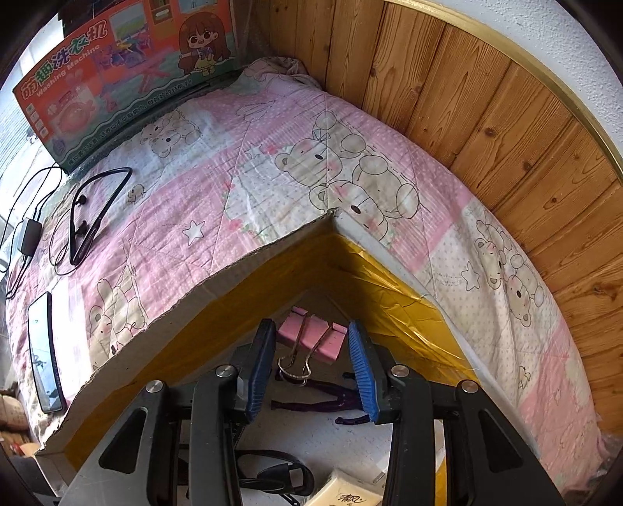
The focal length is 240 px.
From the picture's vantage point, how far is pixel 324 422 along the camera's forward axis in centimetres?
17.2

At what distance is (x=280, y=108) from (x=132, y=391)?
1.310 feet

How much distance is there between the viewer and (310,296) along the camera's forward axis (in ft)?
0.686

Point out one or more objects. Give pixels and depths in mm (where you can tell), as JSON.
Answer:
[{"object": "pink bear-print quilt", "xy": [272, 164], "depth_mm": 278}, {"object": "wooden panel wall", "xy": [486, 116], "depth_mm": 196}, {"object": "pink binder clip", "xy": [315, 334], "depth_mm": 118}, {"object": "phone", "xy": [44, 350]}, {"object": "toy washing machine carton", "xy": [124, 70]}, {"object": "neckband headset", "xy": [93, 206]}]

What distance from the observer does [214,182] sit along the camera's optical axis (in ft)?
0.861

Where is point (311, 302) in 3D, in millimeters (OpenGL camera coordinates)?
(0, -33, -208)

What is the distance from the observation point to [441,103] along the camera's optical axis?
0.234m

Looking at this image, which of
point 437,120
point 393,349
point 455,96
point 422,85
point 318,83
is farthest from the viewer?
point 318,83

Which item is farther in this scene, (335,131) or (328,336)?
(335,131)

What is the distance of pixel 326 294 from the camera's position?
0.681ft

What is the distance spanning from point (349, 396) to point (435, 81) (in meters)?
0.377

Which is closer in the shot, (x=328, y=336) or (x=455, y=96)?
(x=328, y=336)

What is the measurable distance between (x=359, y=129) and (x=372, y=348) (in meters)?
0.315

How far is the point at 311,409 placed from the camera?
0.171 metres

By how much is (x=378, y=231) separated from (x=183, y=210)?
0.221 metres

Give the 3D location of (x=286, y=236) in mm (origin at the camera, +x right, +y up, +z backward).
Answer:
(-11, 12, -108)

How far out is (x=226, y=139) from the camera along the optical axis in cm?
29.4

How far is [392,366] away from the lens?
0.076 m
